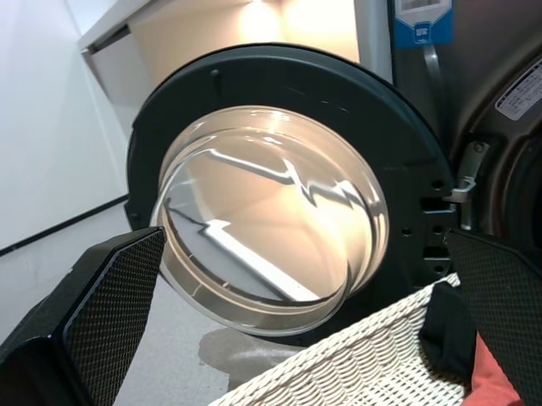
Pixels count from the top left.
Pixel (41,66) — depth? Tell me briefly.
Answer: Pixel (41,66) has a depth from the camera of 1.451 m.
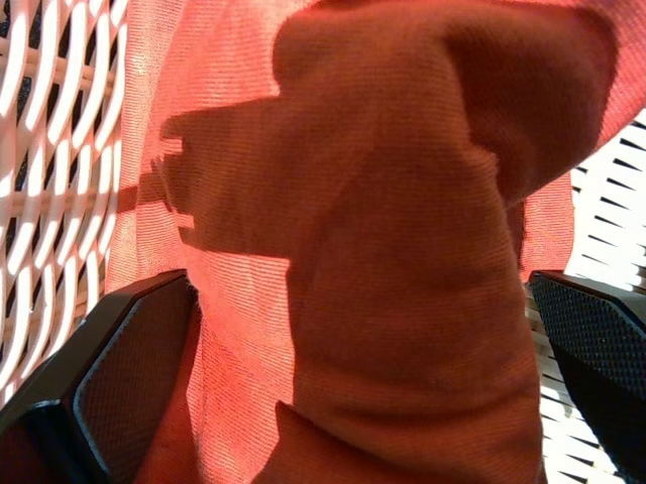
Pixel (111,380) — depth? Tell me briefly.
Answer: Pixel (111,380) has a depth from the camera of 0.074 m.
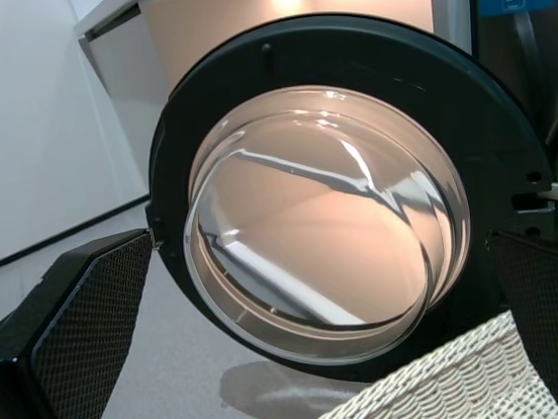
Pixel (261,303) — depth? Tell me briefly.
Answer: Pixel (261,303) has a depth from the camera of 0.401 m.
